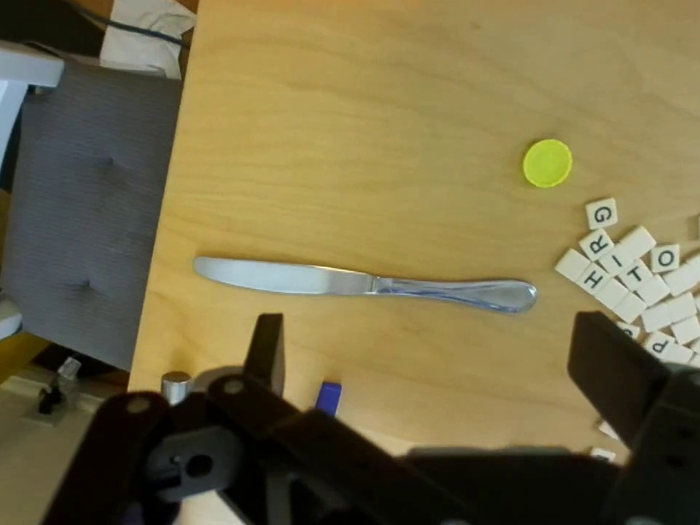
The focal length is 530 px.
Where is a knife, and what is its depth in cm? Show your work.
Position in the image: (333, 281)
Endpoints: (196, 272), (536, 298)
Size in pixels = √((536 − 196)² + (298 − 272)²) = 341 px
True size ≈ 24.9 cm
Distance from the camera = focal length × true size / size in pixels = 530 × 24.9 / 341 = 38.7 cm
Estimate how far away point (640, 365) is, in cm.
12.6
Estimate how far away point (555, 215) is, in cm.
37.7
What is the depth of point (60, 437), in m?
1.199
